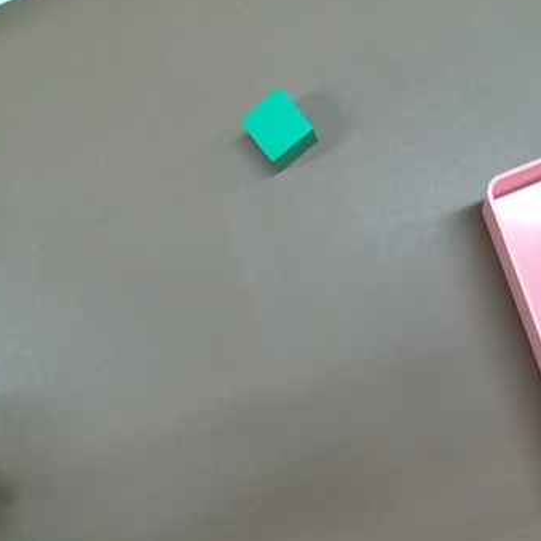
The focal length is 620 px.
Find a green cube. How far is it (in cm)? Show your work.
Location: (280, 126)
Endpoints: (259, 104), (300, 155)
Size in pixels = √((300 - 259)² + (155 - 104)²) = 65 px
Real size ≈ 5.9 cm
Distance = focal length · real size / size in pixels = 620 · 5.9 / 65 = 56.3 cm
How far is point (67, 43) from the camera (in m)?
0.614
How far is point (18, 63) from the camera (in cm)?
62.1
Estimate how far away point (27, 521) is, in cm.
68.5
